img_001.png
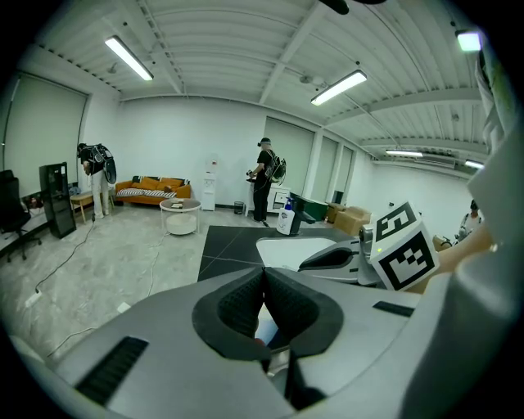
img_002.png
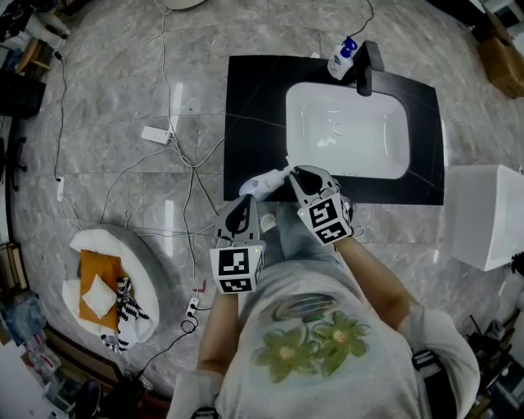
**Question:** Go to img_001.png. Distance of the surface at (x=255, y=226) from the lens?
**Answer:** 2.48 m.

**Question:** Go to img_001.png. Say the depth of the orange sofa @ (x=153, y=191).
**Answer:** 2.25 m.

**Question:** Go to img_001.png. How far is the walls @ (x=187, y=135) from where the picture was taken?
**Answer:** 2.49 m.

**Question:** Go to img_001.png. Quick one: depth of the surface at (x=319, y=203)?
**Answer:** 3.33 m.

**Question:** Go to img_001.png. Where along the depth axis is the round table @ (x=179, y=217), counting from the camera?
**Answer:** 1.70 m.

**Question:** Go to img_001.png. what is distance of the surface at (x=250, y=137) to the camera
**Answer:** 2.90 m.

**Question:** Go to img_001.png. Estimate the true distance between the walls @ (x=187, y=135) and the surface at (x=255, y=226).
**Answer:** 2.73 m.

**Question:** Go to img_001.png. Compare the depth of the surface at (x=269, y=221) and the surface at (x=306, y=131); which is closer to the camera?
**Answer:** The surface at (x=269, y=221).

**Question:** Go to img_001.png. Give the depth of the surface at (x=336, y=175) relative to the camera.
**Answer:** 3.94 m.

